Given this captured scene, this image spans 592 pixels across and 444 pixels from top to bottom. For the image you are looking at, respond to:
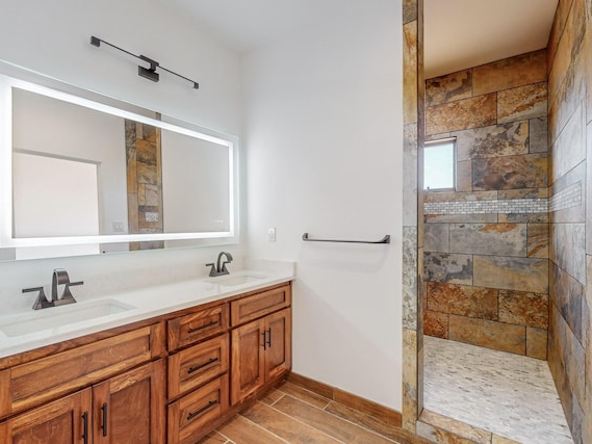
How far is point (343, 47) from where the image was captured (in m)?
2.09

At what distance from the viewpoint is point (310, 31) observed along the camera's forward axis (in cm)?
225

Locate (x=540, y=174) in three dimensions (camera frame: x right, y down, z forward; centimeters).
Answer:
(212, -42, 266)

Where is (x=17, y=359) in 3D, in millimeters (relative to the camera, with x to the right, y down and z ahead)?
(-984, 484, 1009)

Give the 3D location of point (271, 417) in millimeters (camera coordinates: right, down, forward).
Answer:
(-164, 1257, 1904)

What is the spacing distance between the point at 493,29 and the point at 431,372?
2726mm

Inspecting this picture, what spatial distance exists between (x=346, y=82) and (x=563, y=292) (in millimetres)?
1993

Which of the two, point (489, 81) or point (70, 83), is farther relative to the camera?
point (489, 81)

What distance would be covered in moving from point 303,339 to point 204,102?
200 centimetres

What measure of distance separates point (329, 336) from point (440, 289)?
1579 millimetres

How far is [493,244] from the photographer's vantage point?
2855 mm

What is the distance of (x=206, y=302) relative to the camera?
1.66 metres

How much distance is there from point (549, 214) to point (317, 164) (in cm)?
201

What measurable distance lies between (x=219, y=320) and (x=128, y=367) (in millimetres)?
528

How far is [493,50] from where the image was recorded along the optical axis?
2.63m

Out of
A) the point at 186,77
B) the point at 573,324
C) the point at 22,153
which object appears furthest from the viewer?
the point at 186,77

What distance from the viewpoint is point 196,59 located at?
7.38ft

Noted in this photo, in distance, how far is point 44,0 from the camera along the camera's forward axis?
4.86 ft

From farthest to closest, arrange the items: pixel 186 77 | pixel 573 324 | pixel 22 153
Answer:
pixel 186 77 → pixel 573 324 → pixel 22 153

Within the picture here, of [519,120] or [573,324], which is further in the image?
[519,120]

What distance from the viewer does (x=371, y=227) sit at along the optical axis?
1.96 meters

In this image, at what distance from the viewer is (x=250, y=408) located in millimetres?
1986
